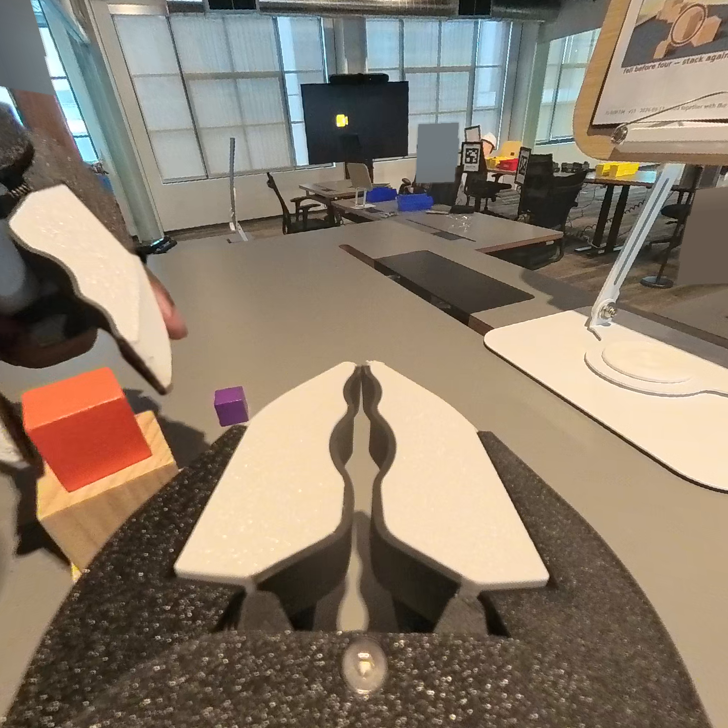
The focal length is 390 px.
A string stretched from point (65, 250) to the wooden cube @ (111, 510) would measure 10 centimetres.
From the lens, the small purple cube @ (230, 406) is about 28 centimetres away.
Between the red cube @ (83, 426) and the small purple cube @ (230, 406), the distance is 17 centimetres.
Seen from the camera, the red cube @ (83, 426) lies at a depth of 12 centimetres.
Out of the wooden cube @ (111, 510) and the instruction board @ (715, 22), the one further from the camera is the instruction board.
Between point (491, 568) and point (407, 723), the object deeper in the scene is point (491, 568).
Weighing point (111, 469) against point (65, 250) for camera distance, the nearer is point (111, 469).
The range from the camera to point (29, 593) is 18 centimetres.
